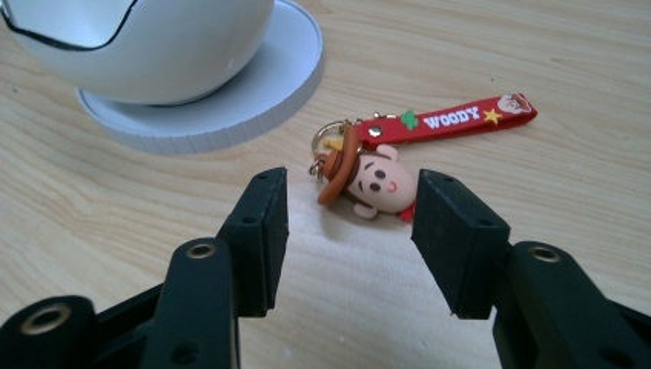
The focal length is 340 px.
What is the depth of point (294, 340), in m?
0.14
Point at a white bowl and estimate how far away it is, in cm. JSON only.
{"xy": [143, 51], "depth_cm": 14.1}
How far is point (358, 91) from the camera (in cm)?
22.2
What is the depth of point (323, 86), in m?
0.23
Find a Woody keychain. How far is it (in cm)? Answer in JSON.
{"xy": [363, 171], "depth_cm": 15.4}
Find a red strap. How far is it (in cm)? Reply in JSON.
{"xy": [505, 111], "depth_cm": 19.0}
